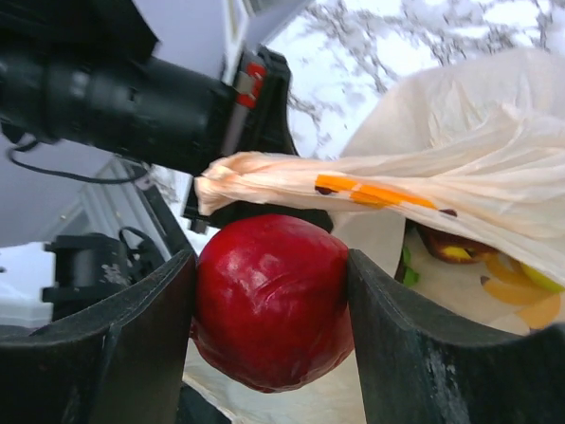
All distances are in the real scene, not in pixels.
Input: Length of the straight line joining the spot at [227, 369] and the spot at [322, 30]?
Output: 50.8 cm
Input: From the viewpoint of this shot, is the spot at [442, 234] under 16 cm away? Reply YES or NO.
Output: NO
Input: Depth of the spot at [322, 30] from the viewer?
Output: 52.4 cm
